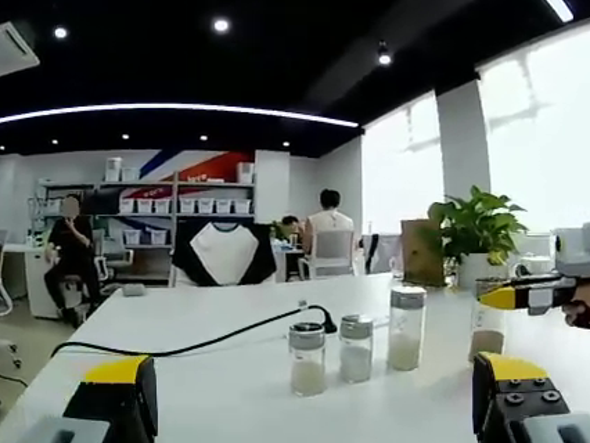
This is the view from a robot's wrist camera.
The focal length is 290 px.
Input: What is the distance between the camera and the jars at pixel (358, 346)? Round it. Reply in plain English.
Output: That's 14 in.
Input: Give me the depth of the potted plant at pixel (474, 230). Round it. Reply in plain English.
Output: The depth is 33 in.
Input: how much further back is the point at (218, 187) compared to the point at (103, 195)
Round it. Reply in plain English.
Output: Estimated 80 in.
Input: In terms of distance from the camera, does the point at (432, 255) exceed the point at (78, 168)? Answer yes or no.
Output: No.
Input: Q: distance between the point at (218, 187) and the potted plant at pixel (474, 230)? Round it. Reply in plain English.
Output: Close to 191 in.
